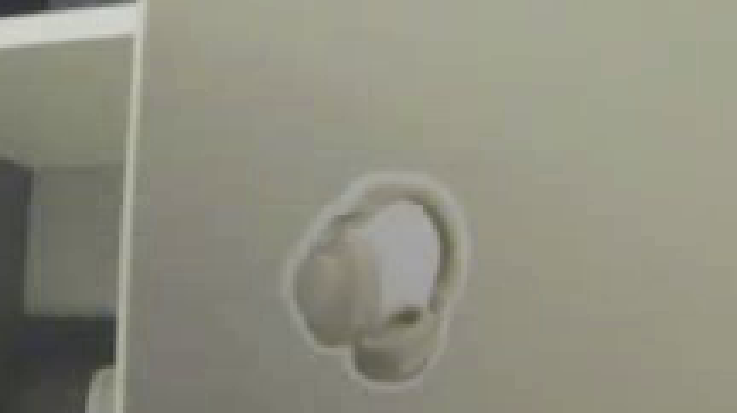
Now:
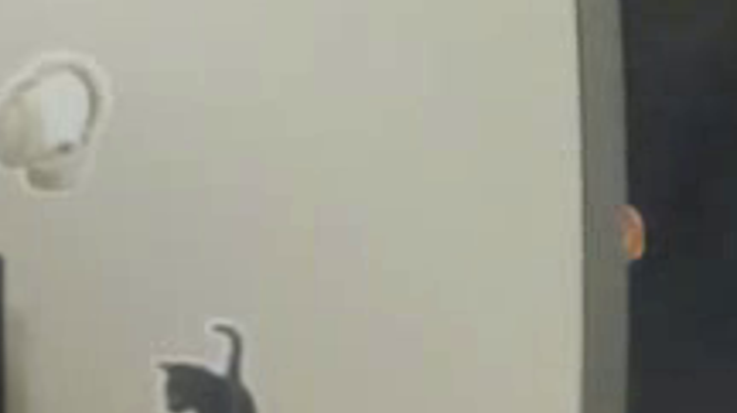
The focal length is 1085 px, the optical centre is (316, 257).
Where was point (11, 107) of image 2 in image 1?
[330, 250]
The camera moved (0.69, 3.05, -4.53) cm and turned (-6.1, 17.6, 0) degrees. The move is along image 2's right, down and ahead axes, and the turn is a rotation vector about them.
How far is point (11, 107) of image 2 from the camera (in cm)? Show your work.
In image 1: (330, 250)
Lens distortion: too large to triangulate
Estimated depth: about 38.0 cm
